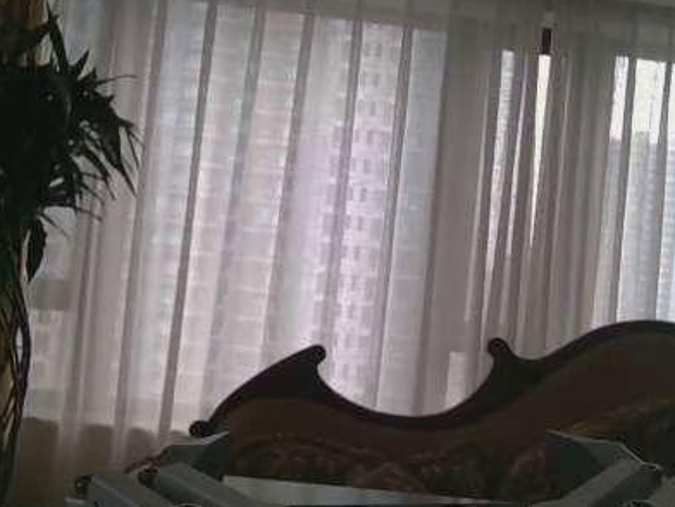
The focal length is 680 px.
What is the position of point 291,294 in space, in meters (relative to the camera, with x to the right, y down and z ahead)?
(-0.173, 0.158, 2.617)

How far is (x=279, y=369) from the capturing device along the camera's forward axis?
202.0cm

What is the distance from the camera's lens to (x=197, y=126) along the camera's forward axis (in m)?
2.651

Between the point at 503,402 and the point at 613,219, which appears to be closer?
the point at 503,402

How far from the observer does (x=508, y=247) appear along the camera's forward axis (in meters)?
2.676

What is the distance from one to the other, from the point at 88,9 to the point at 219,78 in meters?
0.573

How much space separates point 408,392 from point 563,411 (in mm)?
762

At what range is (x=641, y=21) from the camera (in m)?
2.795

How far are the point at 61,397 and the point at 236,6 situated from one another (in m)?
1.658

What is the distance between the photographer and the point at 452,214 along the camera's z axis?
2.672 metres

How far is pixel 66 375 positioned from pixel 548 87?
2216 millimetres

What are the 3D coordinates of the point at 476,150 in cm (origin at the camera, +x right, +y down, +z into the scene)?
(55.1, -40.4, 269.8)

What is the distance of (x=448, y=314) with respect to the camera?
2.639 metres

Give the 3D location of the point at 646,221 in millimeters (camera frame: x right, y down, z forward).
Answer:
(1258, -129, 2727)

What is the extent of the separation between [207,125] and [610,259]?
66.29 inches

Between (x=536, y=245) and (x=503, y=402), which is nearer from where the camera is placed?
(x=503, y=402)

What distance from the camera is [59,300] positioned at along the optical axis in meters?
2.627

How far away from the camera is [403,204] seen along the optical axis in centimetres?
266.6

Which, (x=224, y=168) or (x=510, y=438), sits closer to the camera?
(x=510, y=438)

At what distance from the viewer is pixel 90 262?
2.625m

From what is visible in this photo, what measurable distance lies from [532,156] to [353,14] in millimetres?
904
